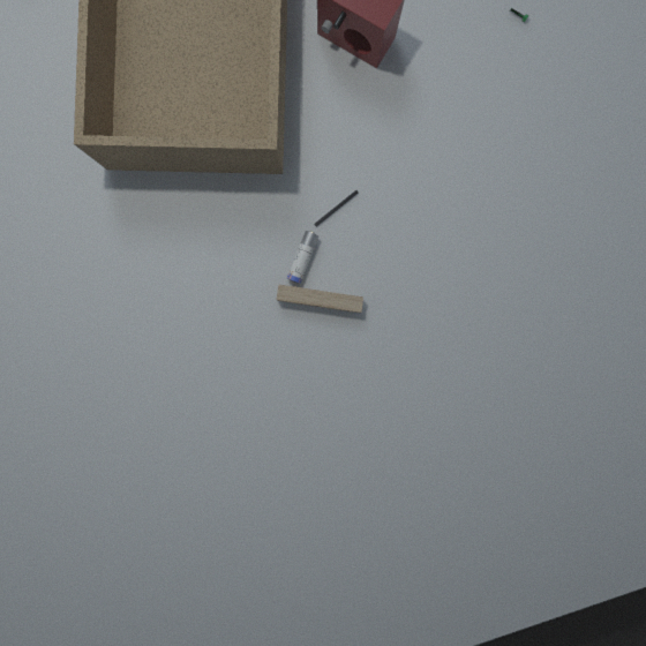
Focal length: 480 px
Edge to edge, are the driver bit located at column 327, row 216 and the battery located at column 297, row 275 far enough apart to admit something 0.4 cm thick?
Yes.
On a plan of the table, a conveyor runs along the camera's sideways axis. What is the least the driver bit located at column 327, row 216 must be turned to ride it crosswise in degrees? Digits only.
48
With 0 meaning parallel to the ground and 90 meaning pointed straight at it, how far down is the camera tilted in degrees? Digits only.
89
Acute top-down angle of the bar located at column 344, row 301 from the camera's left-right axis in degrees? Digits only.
8
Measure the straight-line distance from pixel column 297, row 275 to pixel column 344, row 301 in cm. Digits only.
5.2
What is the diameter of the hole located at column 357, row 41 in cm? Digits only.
3.0
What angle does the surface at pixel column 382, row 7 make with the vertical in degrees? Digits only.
90
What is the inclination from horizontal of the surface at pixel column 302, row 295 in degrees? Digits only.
0
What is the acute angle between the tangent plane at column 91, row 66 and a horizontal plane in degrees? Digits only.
89
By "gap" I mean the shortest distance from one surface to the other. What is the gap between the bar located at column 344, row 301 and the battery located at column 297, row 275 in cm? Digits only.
0.4
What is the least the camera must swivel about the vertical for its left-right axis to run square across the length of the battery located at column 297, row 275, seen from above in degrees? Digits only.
18
